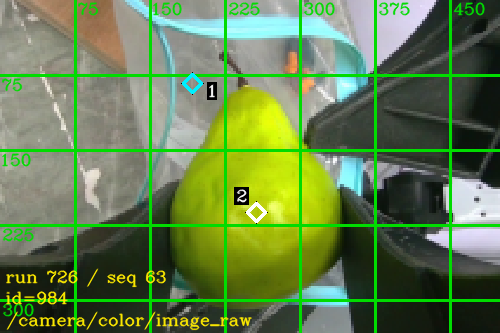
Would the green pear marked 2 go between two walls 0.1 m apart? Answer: Yep
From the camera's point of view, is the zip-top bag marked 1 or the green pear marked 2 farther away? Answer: The zip-top bag
